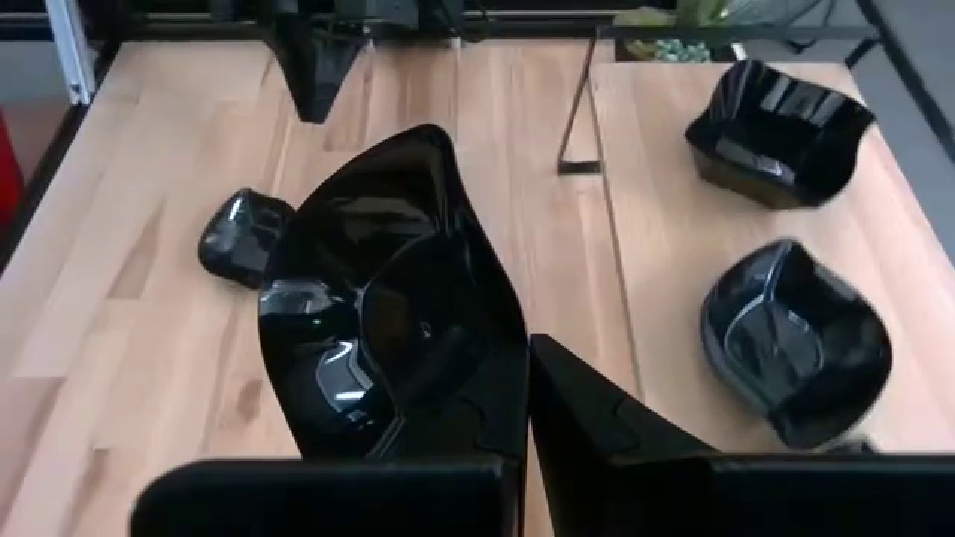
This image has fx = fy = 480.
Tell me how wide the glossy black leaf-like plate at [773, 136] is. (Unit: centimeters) About 8.6cm.
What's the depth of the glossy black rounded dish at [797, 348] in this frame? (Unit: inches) About 9.0in.
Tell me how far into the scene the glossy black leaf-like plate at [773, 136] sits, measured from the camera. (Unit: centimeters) About 28.8cm.
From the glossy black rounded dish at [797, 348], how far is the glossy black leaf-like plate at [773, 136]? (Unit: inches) About 5.3in.
